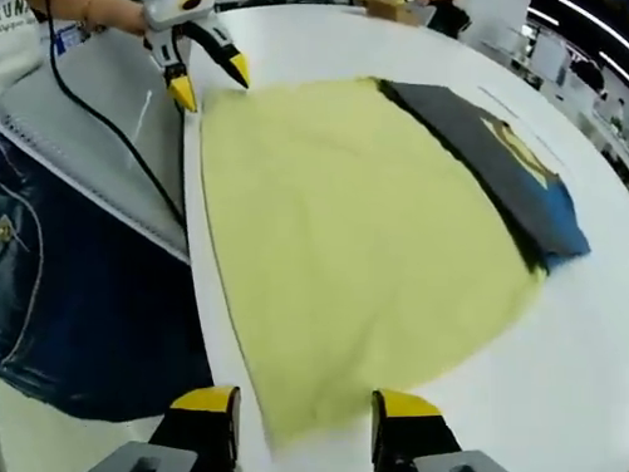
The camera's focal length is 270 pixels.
The photo places the yellow cloth @ (352, 234) at a depth of eighteen centimetres.
The point at (275, 80) is at a depth of thirty-three centimetres.
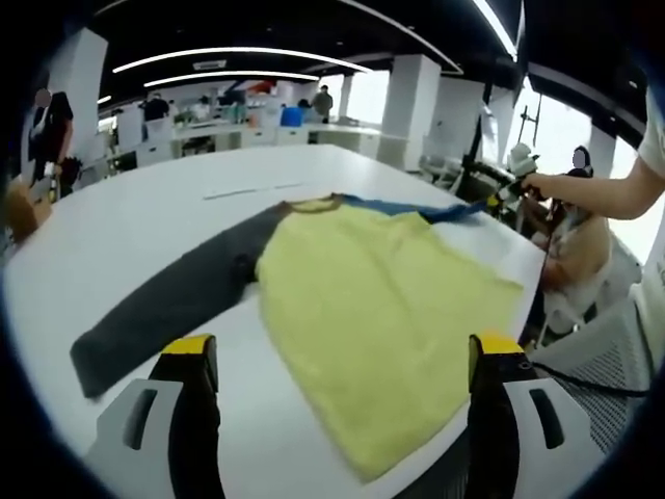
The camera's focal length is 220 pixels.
The photo places the yellow long-sleeved garment @ (378, 311) at a depth of twenty-four centimetres.
The point at (295, 128) is at a depth of two hundred twenty-four centimetres.
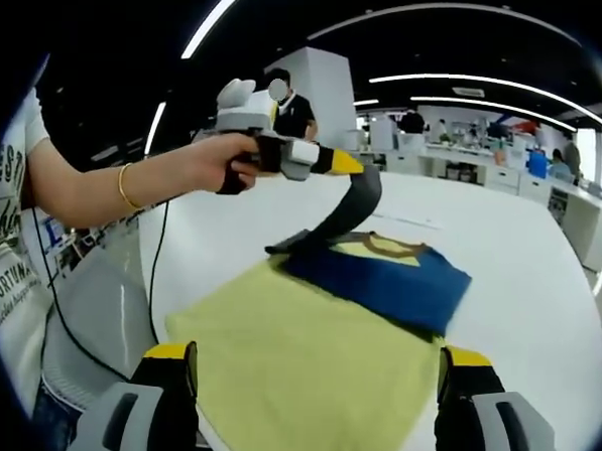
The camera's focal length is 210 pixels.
The photo places the point at (357, 139) at a depth of two hundred fifty-four centimetres.
The navy garment @ (390, 278) is at a depth of thirty centimetres.
